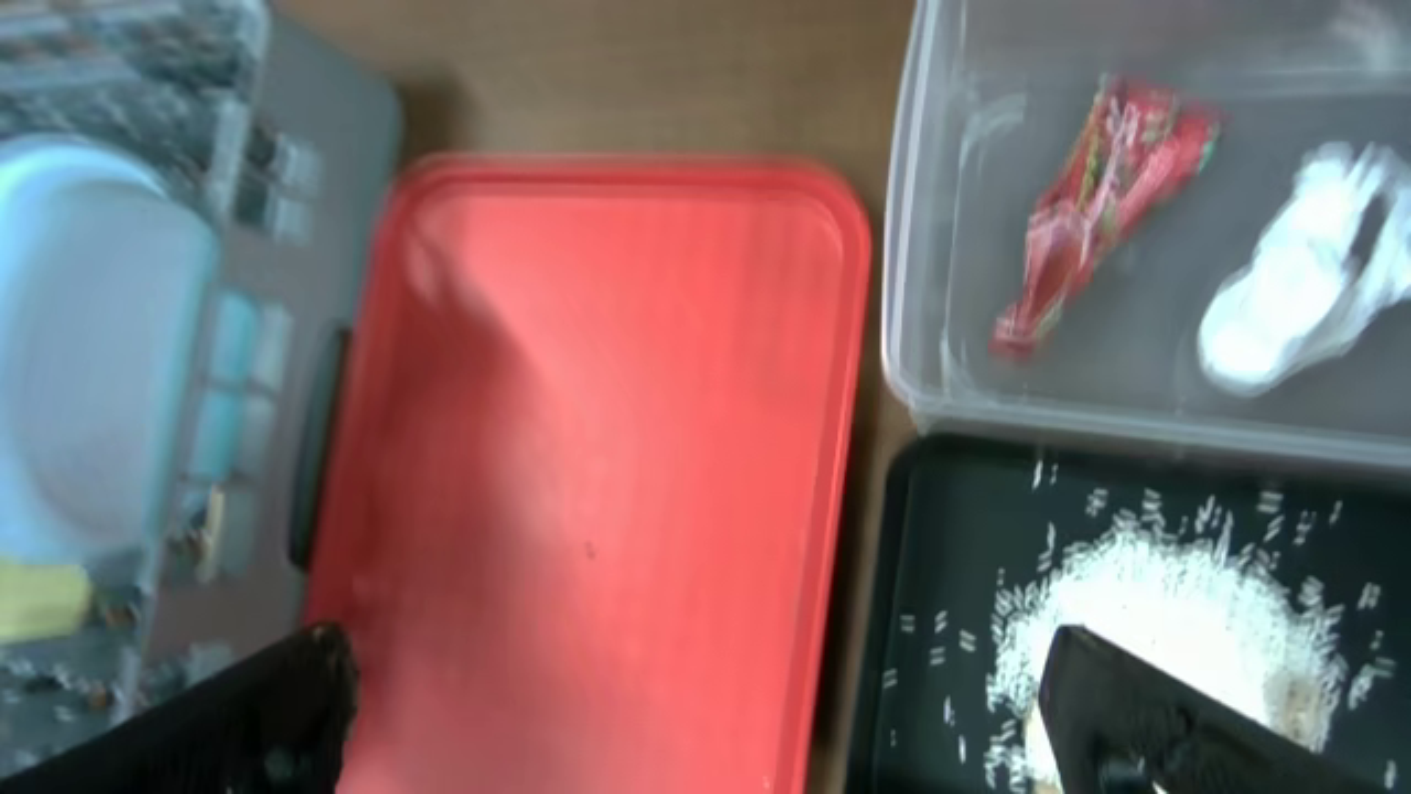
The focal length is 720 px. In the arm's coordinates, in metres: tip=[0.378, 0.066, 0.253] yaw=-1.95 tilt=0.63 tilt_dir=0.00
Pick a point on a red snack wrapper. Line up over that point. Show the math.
Red snack wrapper: at (1149, 133)
Where the gripper would land: (842, 545)
Gap right in the image ≈ 0.141 m
Gap up in the image ≈ 0.183 m
Image right, in the arm's axes = (cos(yaw), sin(yaw)) = (cos(-1.95), sin(-1.95)) = (-0.370, -0.929)
Image up, in the arm's axes = (-sin(yaw), cos(yaw)) = (0.929, -0.370)
Move = gap right × image right + gap up × image up = 0.141 × (-0.370, -0.929) + 0.183 × (0.929, -0.370) = (0.118, -0.199) m
New position = tip + move = (0.378, 0.066) + (0.118, -0.199) = (0.496, -0.133) m
Distance to move = √(0.118² + (-0.199)²) = 0.231 m
Lined up before moving (within 0.02 m)? 0.231 ≥ 0.02, so no
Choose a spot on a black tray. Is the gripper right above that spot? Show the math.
Black tray: at (966, 517)
Where the gripper would land: (842, 545)
Gap right in the image ≈ 0.058 m
Gap up in the image ≈ 0.014 m
Image right, in the arm's axes = (cos(yaw), sin(yaw)) = (cos(-1.95), sin(-1.95)) = (-0.370, -0.929)
Image up, in the arm's axes = (-sin(yaw), cos(yaw)) = (0.929, -0.370)
Move = gap right × image right + gap up × image up = 0.058 × (-0.370, -0.929) + 0.014 × (0.929, -0.370) = (-0.008, -0.059) m
New position = tip + move = (0.378, 0.066) + (-0.008, -0.059) = (0.370, 0.007) m
Distance to move = √((-0.008)² + (-0.059)²) = 0.060 m
Lined up (within 0.02 m)? 0.060 ≥ 0.02, so no
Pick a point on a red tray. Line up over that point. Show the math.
Red tray: at (585, 488)
Where the gripper would land: (842, 545)
Gap right in the image ≈ -0.137 m
Gap up in the image ≈ 0.027 m
Image right, in the arm's axes = (cos(yaw), sin(yaw)) = (cos(-1.95), sin(-1.95)) = (-0.370, -0.929)
Image up, in the arm's axes = (-sin(yaw), cos(yaw)) = (0.929, -0.370)
Move = gap right × image right + gap up × image up = -0.137 × (-0.370, -0.929) + 0.027 × (0.929, -0.370) = (0.076, 0.117) m
New position = tip + move = (0.378, 0.066) + (0.076, 0.117) = (0.454, 0.183) m
Distance to move = √(0.076² + 0.117²) = 0.140 m
Lined up before moving (within 0.02 m)? 0.140 ≥ 0.02, so no
